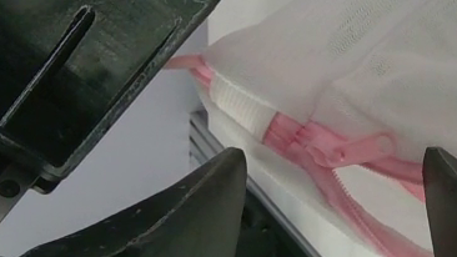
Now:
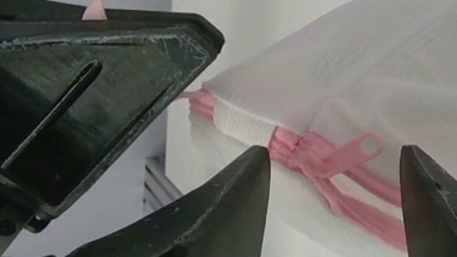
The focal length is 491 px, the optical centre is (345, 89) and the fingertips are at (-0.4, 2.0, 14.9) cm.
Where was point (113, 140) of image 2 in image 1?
[115, 96]
